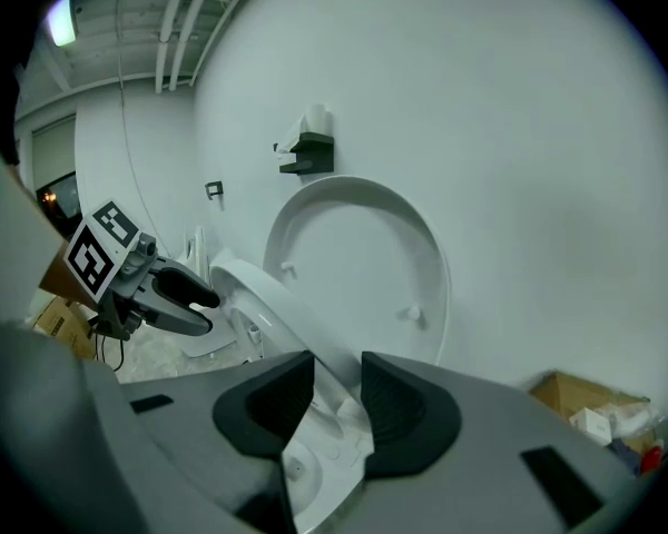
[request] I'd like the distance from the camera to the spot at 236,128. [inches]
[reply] That's 28.5 inches.
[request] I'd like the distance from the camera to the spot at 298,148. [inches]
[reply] That's 15.8 inches.
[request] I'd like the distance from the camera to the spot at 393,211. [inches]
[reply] That's 8.4 inches.
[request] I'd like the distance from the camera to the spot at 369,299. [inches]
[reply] That's 10.5 inches.
